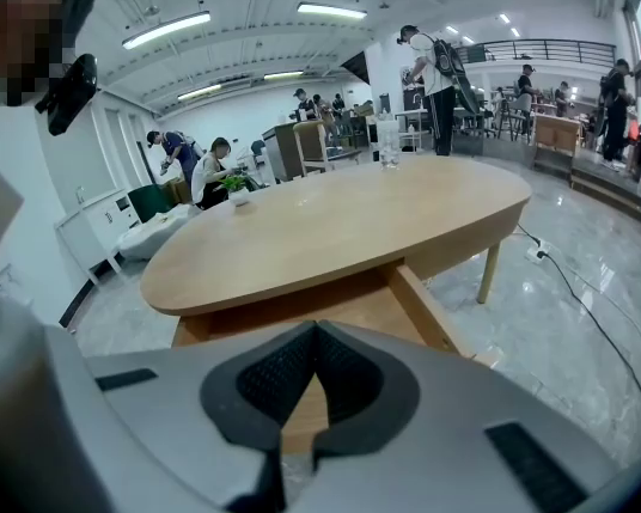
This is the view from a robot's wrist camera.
1. how far behind point 274,246, depth-wise, is point 281,197?
19.6 centimetres
2. Give the pixel coordinates of a small potted plant.
234,196
3. Do you have the table in sight? (yes/no)
yes
4. In the actual world, point 246,202 is how far from point 341,201?
29.5 centimetres
